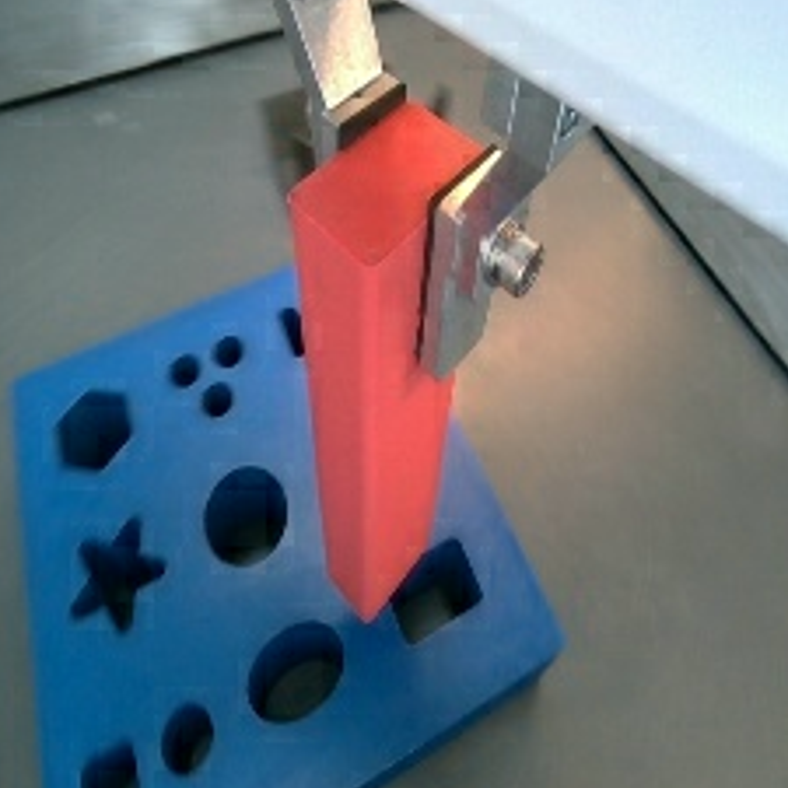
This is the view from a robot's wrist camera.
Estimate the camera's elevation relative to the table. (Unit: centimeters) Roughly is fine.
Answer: roughly 31 centimeters
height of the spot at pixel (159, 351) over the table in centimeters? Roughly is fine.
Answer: roughly 5 centimeters
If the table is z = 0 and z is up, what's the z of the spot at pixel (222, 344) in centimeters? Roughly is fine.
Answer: roughly 5 centimeters
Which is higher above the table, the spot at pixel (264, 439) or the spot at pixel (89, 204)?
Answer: the spot at pixel (264, 439)
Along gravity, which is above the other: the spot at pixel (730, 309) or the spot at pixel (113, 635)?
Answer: the spot at pixel (113, 635)
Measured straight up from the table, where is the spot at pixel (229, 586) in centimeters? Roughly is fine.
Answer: roughly 5 centimeters
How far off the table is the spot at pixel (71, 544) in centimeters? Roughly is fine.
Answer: roughly 5 centimeters
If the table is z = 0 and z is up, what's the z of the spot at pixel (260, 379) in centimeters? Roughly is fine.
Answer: roughly 5 centimeters
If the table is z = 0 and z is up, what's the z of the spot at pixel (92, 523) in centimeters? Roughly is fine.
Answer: roughly 5 centimeters
